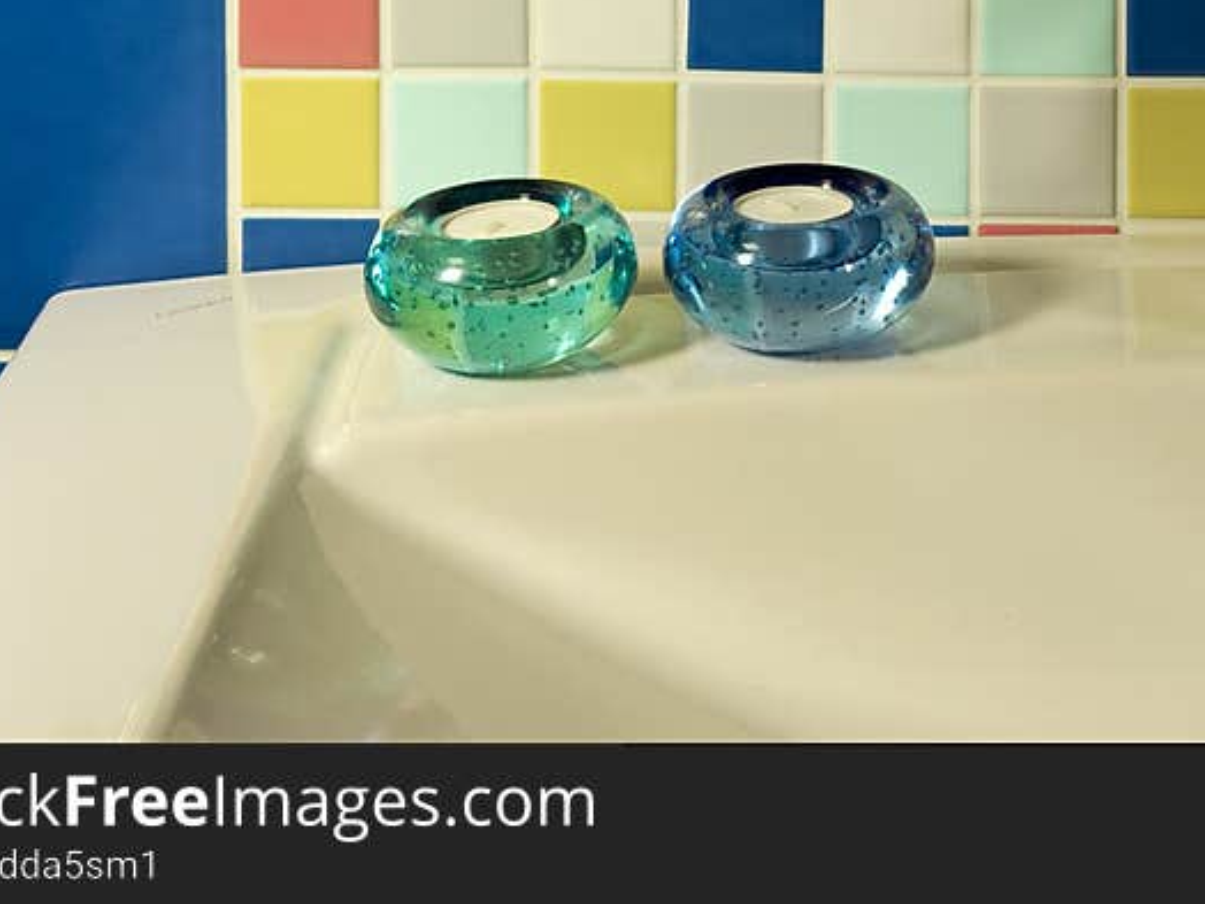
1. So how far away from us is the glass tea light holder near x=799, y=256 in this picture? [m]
About 1.61m.
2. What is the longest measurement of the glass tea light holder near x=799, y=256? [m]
About 0.09m.
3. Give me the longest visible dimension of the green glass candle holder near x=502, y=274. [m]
About 0.09m.
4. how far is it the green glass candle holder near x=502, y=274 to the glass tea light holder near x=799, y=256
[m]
About 0.10m.
